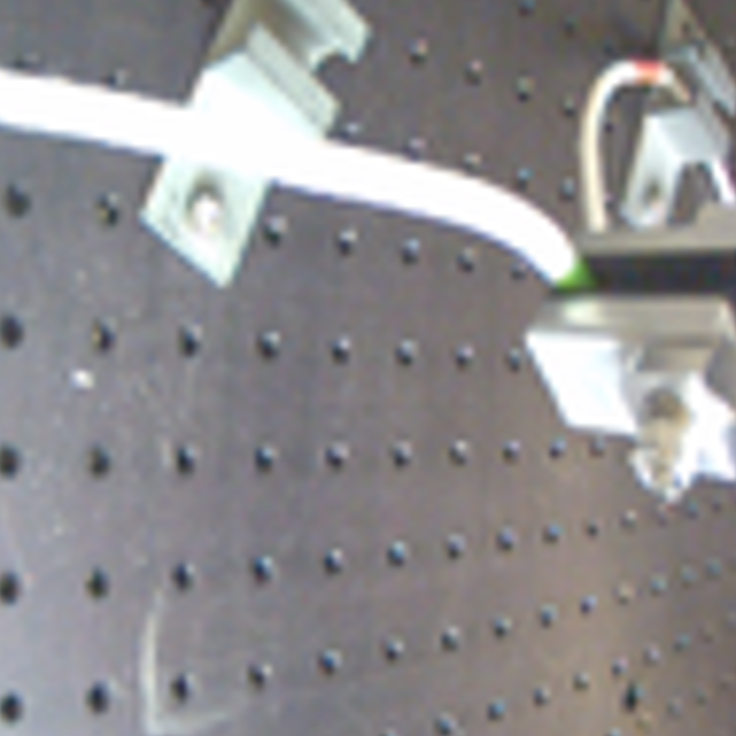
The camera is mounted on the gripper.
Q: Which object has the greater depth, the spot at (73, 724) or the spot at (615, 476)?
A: spot at (615, 476)
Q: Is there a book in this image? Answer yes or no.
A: no
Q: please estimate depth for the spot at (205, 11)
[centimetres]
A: 22.5
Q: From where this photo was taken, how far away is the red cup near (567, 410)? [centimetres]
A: not in the image
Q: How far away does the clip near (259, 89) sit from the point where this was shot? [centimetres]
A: 21.4
